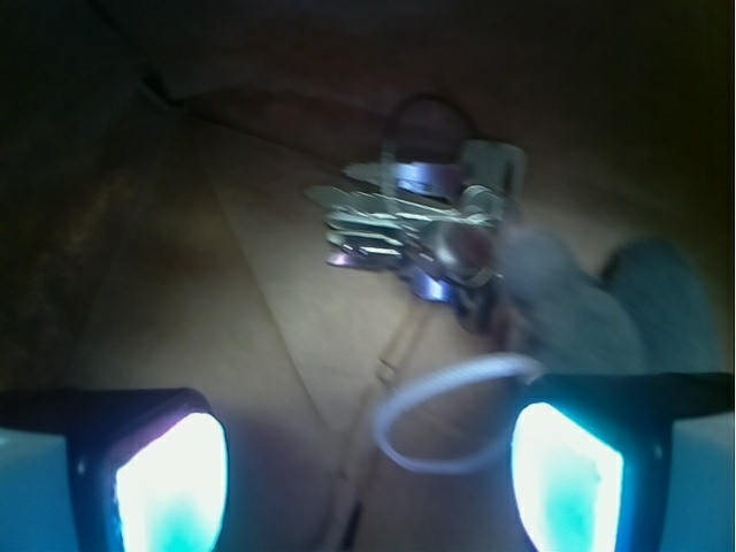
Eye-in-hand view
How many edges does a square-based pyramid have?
Eight
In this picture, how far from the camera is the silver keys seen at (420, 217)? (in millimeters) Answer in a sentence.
The camera depth at the silver keys seen at (420, 217) is 111 mm.
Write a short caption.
A gripper with brightly lit fingers hovers over a bunch of keys with a soft grey attachment.
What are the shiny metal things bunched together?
A bunch of keys
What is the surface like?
It is a dim, brownish surface with thin lines running across it.
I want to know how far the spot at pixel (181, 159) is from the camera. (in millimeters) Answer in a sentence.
The spot at pixel (181, 159) lies at roughly 114 mm from the camera.
